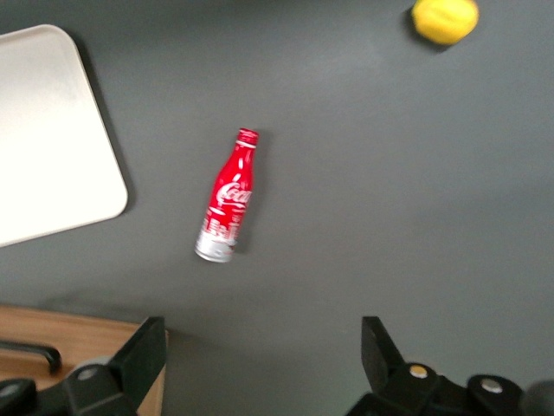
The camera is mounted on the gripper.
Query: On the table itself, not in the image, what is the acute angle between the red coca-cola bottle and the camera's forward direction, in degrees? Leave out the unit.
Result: 17
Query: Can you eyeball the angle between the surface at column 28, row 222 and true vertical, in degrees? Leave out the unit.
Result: 79
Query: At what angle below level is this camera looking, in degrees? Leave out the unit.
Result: 79
